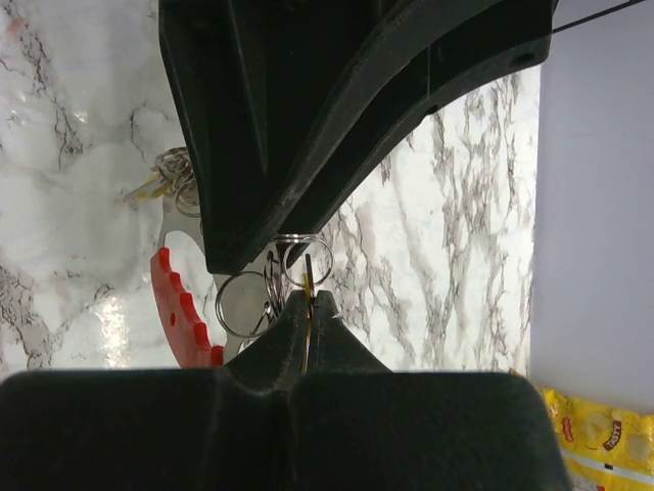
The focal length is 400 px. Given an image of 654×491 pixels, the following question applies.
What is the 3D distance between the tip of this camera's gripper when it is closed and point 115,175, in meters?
0.178

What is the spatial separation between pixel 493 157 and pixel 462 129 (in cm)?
7.5

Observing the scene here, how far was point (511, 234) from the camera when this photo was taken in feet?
1.853

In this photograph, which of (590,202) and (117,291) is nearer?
(117,291)

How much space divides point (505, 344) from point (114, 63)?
570 millimetres

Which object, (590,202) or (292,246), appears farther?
(590,202)

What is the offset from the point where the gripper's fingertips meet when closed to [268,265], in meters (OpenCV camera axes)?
(-0.018, -0.013, 0.008)

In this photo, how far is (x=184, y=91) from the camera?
0.371ft

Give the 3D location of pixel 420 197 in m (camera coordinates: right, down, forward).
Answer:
(0.099, -0.054, 0.437)

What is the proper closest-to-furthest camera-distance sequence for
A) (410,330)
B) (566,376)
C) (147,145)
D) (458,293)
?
(147,145), (410,330), (458,293), (566,376)

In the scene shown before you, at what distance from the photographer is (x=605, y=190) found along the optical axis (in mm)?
537

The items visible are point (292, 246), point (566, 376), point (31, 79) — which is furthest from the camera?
point (566, 376)

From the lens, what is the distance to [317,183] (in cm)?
13.9

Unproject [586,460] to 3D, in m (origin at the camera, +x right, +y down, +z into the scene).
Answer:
(0.348, 0.289, 0.539)

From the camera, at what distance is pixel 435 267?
1.514 ft

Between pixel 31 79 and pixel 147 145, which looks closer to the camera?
pixel 31 79

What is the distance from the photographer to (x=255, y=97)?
109mm

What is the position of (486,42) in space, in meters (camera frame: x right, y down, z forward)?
(0.047, -0.061, 0.119)

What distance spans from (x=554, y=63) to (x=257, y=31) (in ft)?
2.031

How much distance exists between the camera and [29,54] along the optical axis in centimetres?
22.1

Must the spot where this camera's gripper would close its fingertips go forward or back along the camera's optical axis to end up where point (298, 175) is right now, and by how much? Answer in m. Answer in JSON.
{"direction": "back", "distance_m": 0.038}

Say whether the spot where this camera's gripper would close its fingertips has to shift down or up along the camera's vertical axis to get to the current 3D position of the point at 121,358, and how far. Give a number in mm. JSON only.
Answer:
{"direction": "down", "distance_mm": 53}

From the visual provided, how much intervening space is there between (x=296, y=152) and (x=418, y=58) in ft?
0.169

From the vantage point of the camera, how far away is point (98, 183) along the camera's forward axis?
0.247 metres

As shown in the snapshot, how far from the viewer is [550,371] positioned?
2.013ft
